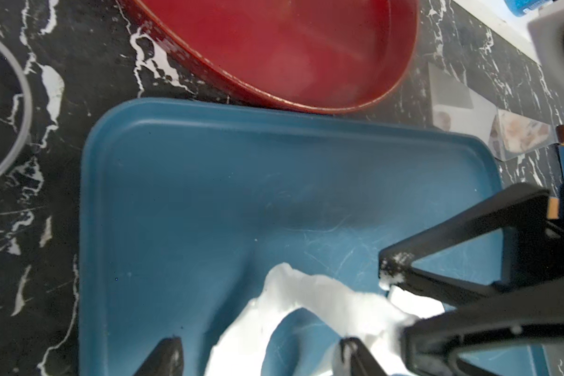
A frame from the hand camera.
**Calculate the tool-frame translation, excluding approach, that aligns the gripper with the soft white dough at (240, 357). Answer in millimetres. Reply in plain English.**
To center the soft white dough at (240, 357) on the tool axis, the gripper moves 12 millimetres left and 62 millimetres down.

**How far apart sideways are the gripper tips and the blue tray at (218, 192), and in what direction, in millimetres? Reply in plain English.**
The side-to-side move that centers the gripper on the blue tray at (218, 192) is 26 millimetres left.

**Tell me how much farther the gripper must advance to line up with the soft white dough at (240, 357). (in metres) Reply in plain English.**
Moving straight along its axis, the tool tip reaches the level of the soft white dough at (240, 357) after 0.042 metres.

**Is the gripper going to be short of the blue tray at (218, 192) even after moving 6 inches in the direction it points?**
no

